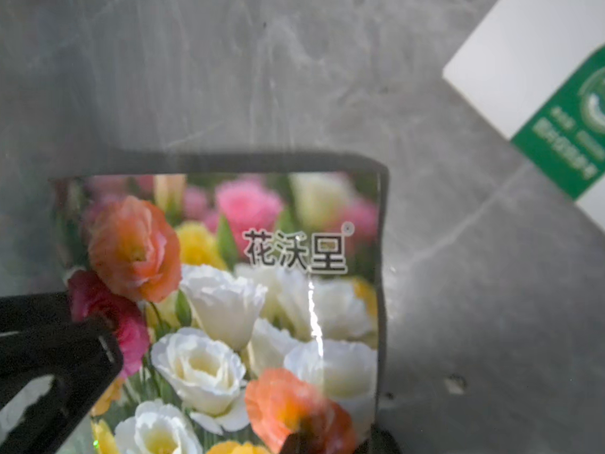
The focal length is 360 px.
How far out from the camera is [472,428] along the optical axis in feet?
0.253

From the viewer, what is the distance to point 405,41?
73mm

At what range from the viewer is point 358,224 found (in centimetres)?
8.0

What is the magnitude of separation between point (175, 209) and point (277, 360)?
1.82 inches

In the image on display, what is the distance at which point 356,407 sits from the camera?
8.5 cm

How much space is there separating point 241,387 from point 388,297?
47 mm

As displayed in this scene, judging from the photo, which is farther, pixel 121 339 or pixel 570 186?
pixel 121 339

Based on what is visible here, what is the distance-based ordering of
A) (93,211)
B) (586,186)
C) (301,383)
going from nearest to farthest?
(586,186) < (301,383) < (93,211)

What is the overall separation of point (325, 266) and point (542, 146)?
48 mm

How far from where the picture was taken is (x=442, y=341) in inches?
3.05

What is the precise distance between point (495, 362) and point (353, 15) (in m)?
0.075

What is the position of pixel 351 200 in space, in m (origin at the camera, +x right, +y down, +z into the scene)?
(0.011, -0.005, 0.080)

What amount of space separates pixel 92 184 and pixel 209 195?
4.1 cm

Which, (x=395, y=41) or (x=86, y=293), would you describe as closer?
(x=395, y=41)

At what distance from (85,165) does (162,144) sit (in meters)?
0.033

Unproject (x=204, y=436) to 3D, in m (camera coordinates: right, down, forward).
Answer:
(-0.029, 0.058, 0.105)

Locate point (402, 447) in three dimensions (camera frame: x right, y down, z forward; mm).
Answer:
(25, 52, 85)

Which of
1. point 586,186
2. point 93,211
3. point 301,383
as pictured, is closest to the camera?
point 586,186

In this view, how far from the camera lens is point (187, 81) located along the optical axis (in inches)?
3.82

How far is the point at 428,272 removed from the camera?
0.077 meters

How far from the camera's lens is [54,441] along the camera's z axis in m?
0.091

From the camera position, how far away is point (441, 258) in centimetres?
7.5

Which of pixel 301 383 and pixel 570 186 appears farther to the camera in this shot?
pixel 301 383
